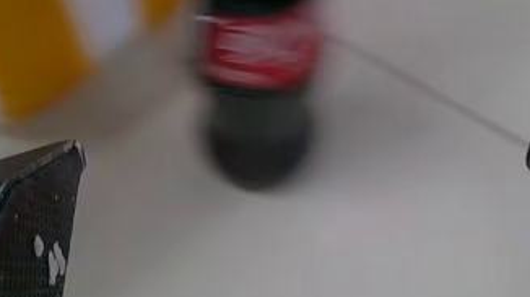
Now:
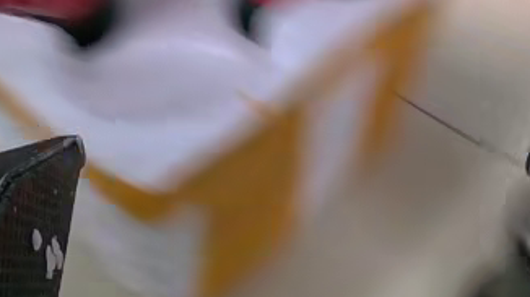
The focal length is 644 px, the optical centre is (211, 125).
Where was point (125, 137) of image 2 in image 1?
out of view
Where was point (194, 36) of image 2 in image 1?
out of view
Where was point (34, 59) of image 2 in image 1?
out of view
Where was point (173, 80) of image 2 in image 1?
out of view
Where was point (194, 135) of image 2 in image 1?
out of view
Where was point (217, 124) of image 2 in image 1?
out of view
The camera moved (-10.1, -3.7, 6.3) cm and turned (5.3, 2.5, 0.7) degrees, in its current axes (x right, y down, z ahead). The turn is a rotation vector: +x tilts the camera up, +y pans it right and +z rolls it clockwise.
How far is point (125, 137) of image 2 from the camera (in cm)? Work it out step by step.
Same point in image 1: out of view, so can't triangulate
Estimated depth ≈ 16.4 cm
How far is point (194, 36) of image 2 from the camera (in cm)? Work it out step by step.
Same point in image 1: out of view, so can't triangulate
Estimated depth ≈ 20.7 cm
